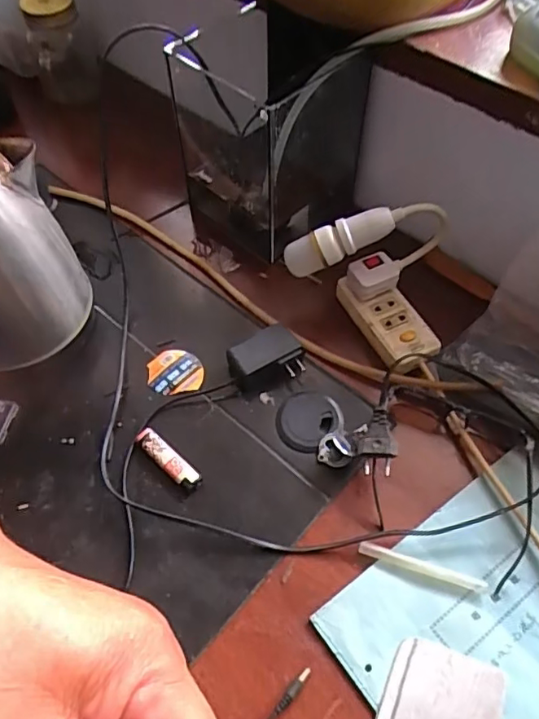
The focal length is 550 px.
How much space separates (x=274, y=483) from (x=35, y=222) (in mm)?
314

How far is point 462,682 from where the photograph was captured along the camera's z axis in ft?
1.359

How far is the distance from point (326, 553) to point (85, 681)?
0.325m

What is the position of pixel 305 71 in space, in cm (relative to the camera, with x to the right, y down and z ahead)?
(3.2, -25.4, 48.9)

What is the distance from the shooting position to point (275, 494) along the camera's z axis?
0.500 metres

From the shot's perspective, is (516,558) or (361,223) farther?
(361,223)

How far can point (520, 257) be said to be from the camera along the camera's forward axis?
53.4cm

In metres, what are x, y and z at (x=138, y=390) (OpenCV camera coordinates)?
(-0.133, 0.032, 0.560)

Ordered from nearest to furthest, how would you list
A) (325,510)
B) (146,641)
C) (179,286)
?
(146,641) < (325,510) < (179,286)

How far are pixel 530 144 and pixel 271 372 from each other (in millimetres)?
313

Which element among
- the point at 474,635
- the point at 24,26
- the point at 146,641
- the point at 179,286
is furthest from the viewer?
the point at 24,26

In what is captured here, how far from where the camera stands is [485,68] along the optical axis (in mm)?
491

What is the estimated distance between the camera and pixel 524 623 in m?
0.435

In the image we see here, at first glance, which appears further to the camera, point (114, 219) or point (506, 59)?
point (114, 219)

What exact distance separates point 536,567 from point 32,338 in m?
0.493

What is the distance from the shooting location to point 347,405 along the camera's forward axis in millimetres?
550

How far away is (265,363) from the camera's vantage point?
545 mm

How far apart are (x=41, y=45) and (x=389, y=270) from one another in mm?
560

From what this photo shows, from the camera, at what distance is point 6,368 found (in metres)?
0.550

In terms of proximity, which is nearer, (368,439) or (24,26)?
(368,439)

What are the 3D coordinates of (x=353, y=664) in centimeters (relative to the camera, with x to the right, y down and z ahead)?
(6.4, 23.3, 42.3)

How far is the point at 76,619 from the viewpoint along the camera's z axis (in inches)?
7.17

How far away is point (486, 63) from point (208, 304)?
1.173 feet
